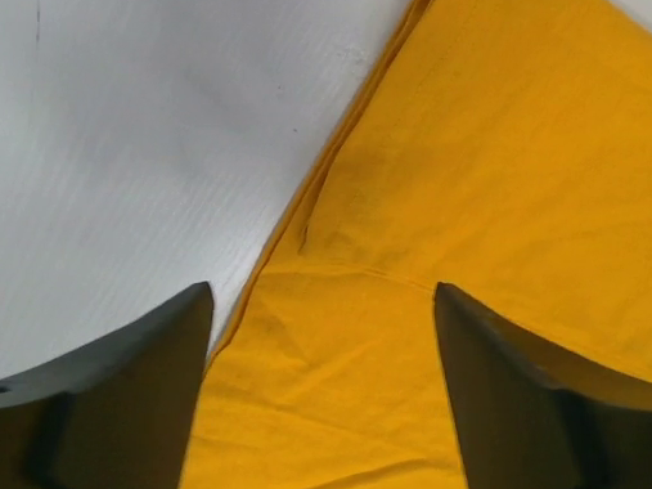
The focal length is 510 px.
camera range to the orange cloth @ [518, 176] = 19.3 cm
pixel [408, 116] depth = 17.8 cm
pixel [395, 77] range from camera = 17.3 cm
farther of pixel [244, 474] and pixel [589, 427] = pixel [244, 474]
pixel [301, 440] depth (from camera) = 23.8 cm
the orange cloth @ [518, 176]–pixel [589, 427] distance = 14.5 cm
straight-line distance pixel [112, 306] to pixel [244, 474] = 10.5 cm
